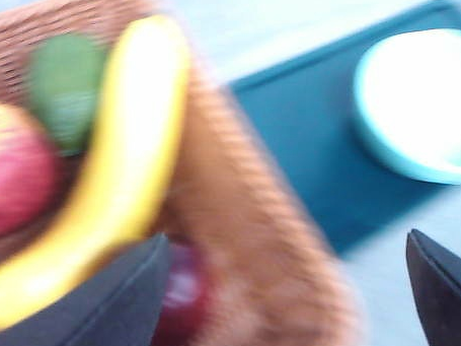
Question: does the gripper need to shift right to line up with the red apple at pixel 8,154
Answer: No.

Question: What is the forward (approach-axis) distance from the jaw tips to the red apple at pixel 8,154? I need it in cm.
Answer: 11.5 cm.

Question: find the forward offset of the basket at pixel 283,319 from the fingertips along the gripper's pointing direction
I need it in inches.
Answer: 4.1 in.

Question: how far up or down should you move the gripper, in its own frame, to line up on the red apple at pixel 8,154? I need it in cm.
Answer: Down by 2.2 cm.

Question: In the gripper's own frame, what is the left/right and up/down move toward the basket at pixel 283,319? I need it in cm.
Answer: Left by 0.4 cm, down by 11.9 cm.

